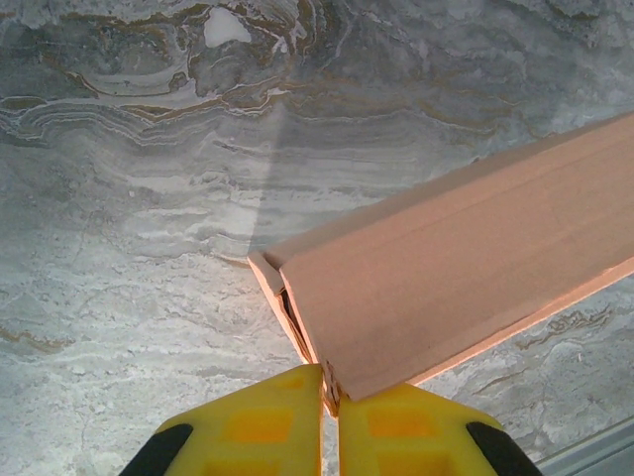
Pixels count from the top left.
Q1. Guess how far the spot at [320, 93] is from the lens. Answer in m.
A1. Roughly 0.198 m.

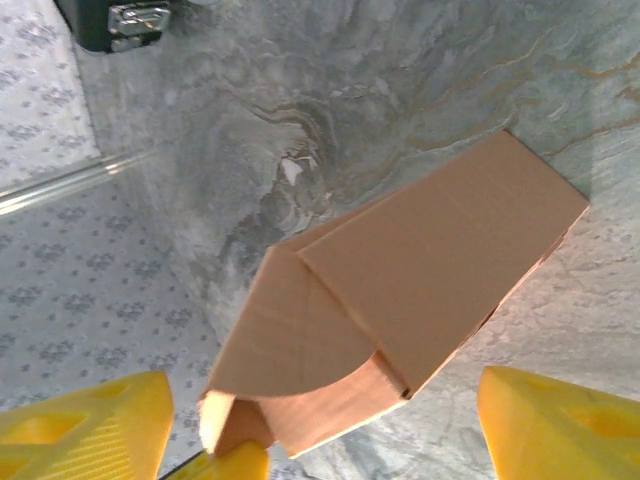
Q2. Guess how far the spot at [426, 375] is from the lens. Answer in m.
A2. Roughly 0.084 m.

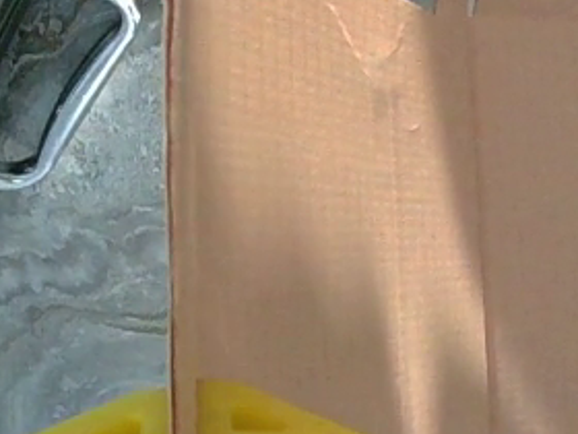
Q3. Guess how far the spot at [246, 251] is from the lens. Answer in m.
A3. Roughly 0.126 m.

